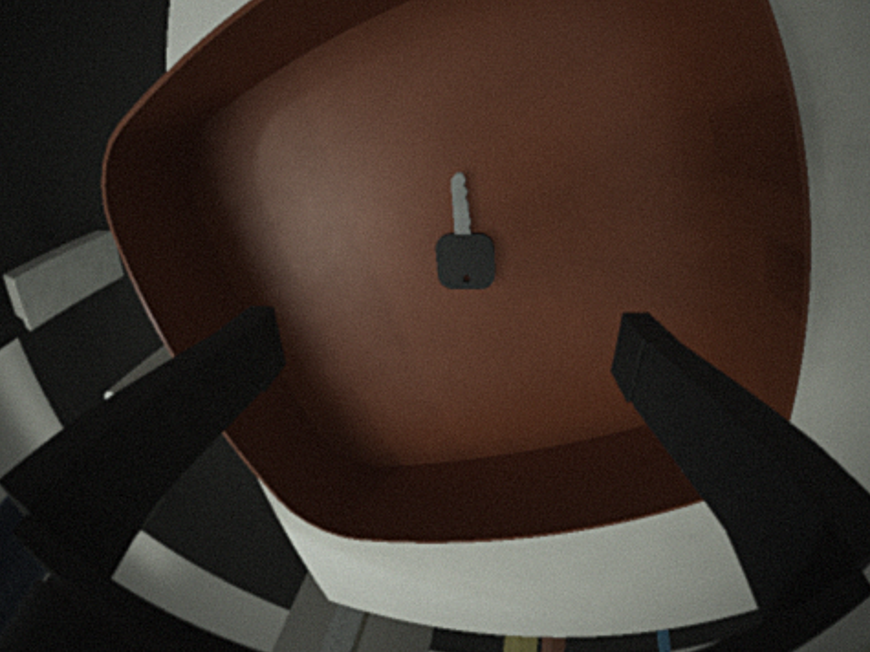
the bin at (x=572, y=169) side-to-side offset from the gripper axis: right 5.3 cm
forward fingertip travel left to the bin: 6.7 cm
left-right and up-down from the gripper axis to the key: right 0.5 cm / up 1.0 cm
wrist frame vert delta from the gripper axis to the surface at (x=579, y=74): up 9.1 cm
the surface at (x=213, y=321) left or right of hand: left
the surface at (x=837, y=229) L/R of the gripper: right
